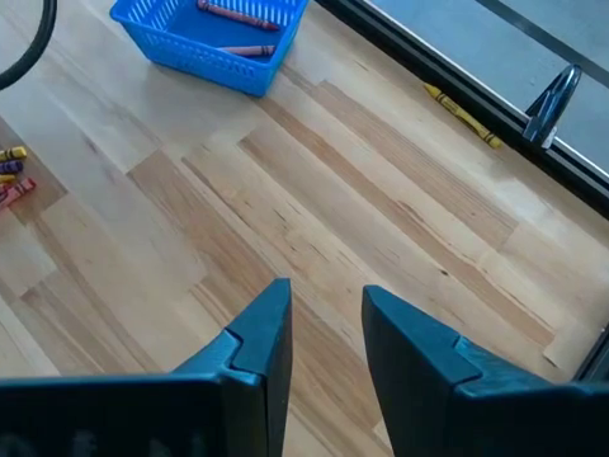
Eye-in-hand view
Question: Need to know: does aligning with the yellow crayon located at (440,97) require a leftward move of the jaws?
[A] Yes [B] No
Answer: B

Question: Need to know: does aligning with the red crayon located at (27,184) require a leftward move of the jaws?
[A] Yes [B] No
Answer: A

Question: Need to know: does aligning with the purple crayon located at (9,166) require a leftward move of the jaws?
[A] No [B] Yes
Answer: B

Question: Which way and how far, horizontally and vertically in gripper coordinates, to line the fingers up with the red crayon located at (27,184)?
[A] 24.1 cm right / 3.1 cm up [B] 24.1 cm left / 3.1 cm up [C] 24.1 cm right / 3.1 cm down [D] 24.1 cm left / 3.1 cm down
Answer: D

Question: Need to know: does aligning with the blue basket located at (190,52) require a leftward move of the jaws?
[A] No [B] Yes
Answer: B

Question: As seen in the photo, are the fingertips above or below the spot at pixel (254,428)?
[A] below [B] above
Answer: B

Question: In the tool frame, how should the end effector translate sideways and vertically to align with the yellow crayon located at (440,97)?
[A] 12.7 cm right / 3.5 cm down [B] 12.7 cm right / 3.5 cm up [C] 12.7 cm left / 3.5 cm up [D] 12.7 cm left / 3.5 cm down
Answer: B

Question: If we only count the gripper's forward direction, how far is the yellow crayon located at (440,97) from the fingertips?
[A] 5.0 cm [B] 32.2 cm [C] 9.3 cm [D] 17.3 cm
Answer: B

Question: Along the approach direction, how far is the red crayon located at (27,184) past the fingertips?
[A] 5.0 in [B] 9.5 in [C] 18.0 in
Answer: B

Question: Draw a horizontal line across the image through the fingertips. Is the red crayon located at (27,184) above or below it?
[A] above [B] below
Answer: A

